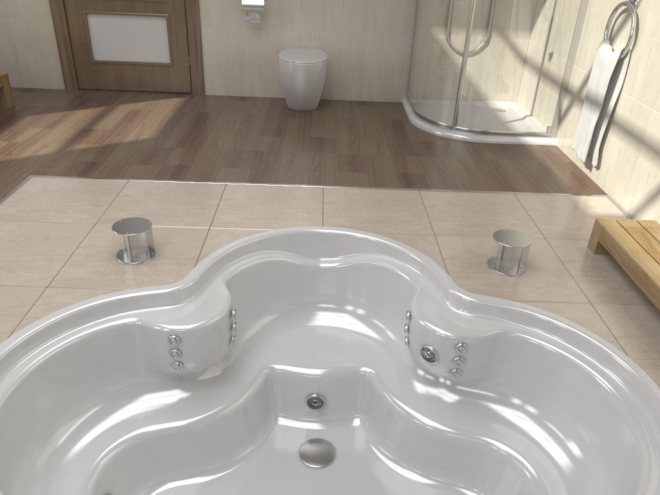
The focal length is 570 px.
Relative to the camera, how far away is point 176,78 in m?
4.38

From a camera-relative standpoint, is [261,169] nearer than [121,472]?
No

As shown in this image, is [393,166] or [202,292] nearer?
[202,292]

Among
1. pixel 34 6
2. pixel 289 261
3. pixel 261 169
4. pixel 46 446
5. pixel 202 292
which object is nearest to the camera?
pixel 46 446

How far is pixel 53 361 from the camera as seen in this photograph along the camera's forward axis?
6.09 feet

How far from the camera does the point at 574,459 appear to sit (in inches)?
76.3

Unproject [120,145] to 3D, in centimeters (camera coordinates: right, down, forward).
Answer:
(-124, -60, 337)

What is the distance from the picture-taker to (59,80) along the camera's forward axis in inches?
172

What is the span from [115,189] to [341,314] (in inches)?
50.5

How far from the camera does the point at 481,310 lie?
209 cm

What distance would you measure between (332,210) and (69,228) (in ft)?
3.83

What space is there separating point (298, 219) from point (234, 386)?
2.67ft

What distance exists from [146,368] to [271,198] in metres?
1.06

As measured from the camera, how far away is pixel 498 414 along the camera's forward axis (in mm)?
2133

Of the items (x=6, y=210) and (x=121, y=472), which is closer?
(x=121, y=472)

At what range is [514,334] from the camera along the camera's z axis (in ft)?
6.69

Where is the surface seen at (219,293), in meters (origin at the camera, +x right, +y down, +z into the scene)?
(-0.42, 0.17, 2.17)

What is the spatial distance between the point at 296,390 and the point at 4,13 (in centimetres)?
364

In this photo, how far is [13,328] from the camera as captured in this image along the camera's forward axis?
1.86m

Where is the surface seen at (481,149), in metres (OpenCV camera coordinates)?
(0.95, -0.61, 3.57)

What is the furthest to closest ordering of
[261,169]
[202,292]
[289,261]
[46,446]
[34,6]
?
[34,6]
[261,169]
[289,261]
[202,292]
[46,446]

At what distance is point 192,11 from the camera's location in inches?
162

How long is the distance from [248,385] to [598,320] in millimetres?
1319
